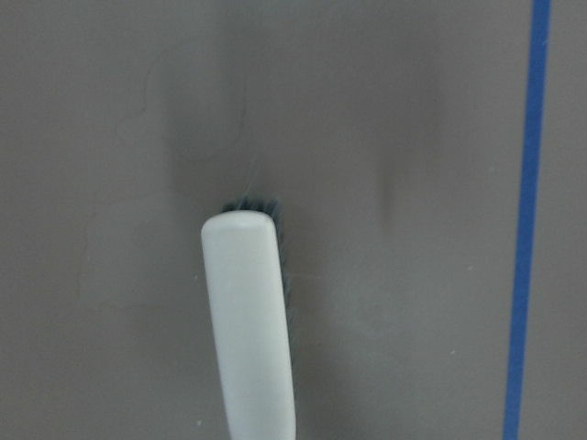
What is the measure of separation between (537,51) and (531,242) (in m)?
0.11

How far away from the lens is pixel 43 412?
29.7 centimetres

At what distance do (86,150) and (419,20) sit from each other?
21.2 centimetres

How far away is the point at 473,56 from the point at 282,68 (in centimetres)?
10.9

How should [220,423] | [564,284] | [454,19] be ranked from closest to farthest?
[454,19] → [564,284] → [220,423]

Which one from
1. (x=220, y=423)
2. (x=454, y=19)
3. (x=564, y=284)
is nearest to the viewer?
(x=454, y=19)

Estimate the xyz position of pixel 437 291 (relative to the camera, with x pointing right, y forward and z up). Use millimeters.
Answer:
(90, 267, -46)

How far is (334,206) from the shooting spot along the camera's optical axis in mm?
260

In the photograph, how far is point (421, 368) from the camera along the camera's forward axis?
277mm

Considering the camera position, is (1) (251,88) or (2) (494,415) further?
(2) (494,415)

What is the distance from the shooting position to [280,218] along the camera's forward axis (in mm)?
263

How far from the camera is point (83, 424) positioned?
297 millimetres

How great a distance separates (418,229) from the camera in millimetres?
261

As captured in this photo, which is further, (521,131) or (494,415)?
(494,415)

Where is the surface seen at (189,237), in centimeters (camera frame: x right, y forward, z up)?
(-6.7, 26.9, -1.2)

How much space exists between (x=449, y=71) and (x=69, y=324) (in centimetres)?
28.9

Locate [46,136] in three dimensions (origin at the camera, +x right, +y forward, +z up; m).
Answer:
(-0.153, 0.261, 0.051)

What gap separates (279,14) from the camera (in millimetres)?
241

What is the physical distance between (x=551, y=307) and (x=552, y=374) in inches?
1.83

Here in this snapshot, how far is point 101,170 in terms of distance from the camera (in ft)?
0.86

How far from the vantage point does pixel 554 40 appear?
23.8 cm

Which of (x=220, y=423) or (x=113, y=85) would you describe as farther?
(x=220, y=423)

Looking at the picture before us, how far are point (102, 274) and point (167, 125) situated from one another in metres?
0.11
